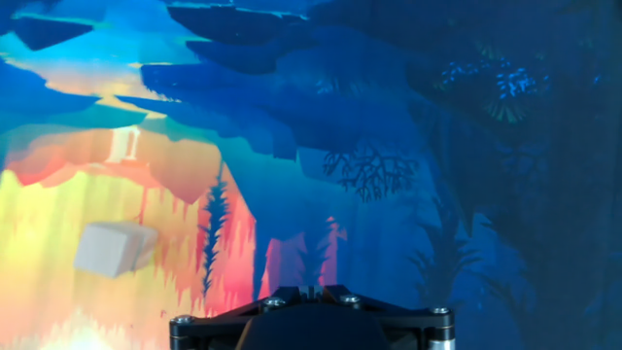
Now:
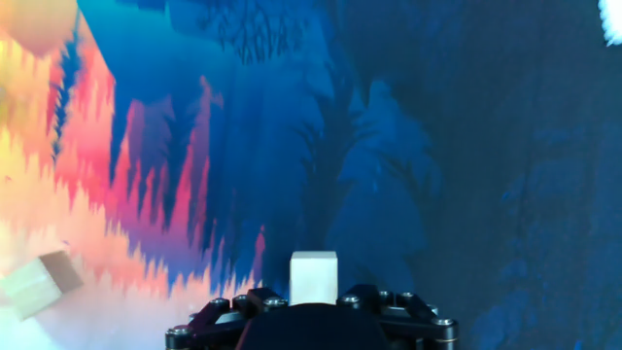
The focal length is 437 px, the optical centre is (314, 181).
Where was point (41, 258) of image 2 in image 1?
out of view
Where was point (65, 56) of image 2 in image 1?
[211, 200]
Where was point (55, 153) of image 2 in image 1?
[205, 287]
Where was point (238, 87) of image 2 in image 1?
[360, 223]
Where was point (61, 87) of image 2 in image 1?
[209, 228]
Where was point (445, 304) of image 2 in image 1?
out of view
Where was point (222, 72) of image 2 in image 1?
[345, 210]
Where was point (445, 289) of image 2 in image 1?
out of view
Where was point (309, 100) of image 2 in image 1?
[421, 232]
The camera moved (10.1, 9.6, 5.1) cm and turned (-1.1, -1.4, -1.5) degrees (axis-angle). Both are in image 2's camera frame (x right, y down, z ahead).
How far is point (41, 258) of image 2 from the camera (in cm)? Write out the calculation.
Match in image 1: out of view, so can't triangulate
Depth ≈ 28.6 cm
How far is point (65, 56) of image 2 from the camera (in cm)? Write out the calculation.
Match in image 1: (211, 200)
Lens distortion: small
Without the rotation = (211, 200) rotated by (1.1, 1.4, 1.5) degrees = (222, 189)
Shift in x = 222 − 65 = 157 px
Pixels from centre = 222 − 314 = -92 px
Depth = (focal length × move right − pixels from centre × move ahead) / shift = (437 × 10.1 − (-92) × 5.1) / 157 = (4413.7 − (-469.2)) / 157 = 4882.9 / 157 = 31.1 cm
